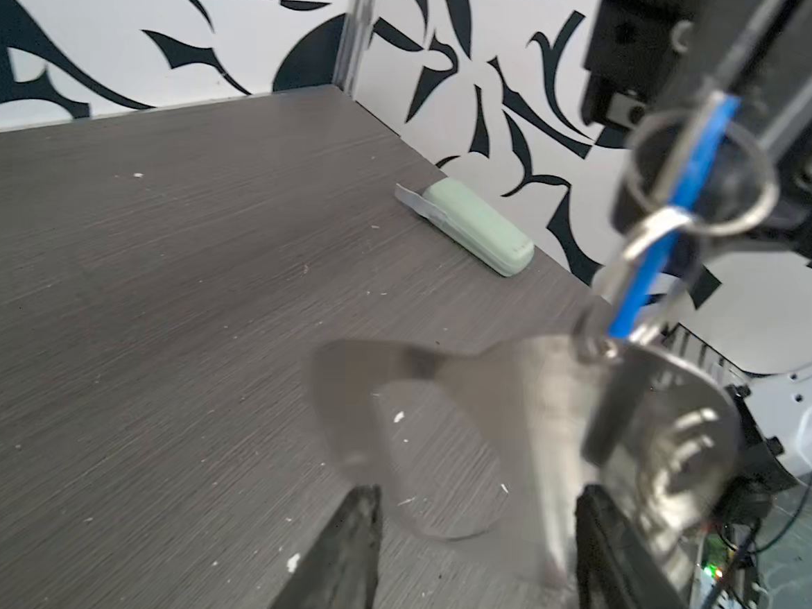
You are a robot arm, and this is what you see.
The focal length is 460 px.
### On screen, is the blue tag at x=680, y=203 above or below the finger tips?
above

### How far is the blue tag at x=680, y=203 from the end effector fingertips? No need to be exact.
7 centimeters

